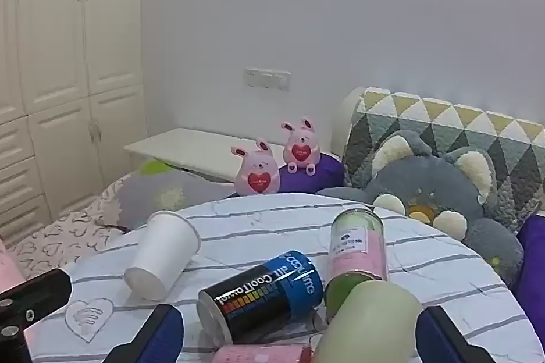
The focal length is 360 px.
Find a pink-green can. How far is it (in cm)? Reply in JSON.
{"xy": [357, 231], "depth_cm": 38.6}
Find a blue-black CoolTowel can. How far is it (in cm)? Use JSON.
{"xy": [244, 308], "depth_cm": 29.6}
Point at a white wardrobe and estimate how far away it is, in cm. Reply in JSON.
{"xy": [5, 87], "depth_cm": 119.1}
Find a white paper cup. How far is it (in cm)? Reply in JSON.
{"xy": [170, 242], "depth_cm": 37.7}
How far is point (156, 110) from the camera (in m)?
1.952
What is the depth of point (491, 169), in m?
0.897
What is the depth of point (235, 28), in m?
1.446
